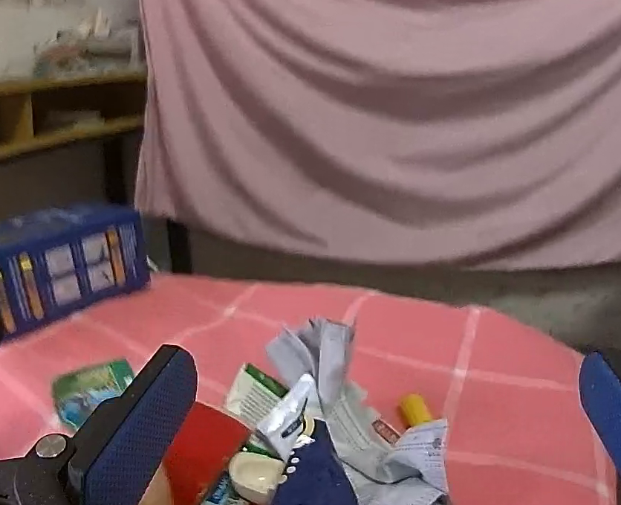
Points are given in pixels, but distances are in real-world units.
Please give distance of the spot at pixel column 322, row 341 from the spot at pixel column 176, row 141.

1.105 meters

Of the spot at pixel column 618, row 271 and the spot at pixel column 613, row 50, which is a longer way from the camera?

the spot at pixel column 618, row 271

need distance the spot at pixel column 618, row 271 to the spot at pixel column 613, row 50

0.565 meters

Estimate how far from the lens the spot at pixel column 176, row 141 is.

1.213 meters

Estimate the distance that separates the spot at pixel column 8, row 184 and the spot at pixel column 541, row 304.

1.544 meters

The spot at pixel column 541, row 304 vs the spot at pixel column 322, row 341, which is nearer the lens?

the spot at pixel column 322, row 341

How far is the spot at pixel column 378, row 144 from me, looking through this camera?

1.066 meters

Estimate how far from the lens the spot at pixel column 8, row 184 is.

1.116 meters

